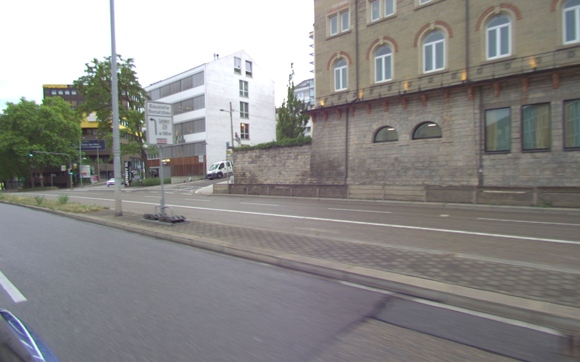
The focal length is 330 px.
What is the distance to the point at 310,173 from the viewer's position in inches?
973

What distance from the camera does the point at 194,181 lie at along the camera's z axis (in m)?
39.7

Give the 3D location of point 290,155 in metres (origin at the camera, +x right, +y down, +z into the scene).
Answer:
(0.04, -2.07, 26.50)

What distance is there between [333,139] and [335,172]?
2331 millimetres

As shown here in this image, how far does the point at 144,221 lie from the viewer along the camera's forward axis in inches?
378

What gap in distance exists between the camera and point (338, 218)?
10492mm

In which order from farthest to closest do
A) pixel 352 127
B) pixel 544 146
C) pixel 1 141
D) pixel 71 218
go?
1. pixel 1 141
2. pixel 352 127
3. pixel 544 146
4. pixel 71 218

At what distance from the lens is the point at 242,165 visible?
99.6 feet

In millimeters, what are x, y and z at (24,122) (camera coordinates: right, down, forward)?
(-50730, -10850, 61661)

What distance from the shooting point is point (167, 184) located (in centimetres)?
3961

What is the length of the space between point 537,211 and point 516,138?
5.87 metres

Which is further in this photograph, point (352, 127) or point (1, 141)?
point (1, 141)

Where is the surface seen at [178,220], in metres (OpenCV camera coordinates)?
(-3.15, 1.09, 9.16)

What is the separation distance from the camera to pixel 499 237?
6.99m

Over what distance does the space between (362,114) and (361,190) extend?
6396mm

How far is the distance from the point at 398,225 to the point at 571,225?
4.41m

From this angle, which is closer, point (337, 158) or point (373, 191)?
point (373, 191)

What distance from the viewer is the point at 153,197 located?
73.1 ft

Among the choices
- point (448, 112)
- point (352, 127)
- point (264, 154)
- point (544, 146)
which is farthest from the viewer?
point (264, 154)

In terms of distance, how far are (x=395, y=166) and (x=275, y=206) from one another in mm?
9392

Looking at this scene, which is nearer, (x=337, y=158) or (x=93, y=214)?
(x=93, y=214)

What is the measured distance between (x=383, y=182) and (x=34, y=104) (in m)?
74.2

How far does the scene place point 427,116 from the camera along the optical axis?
19.1 m
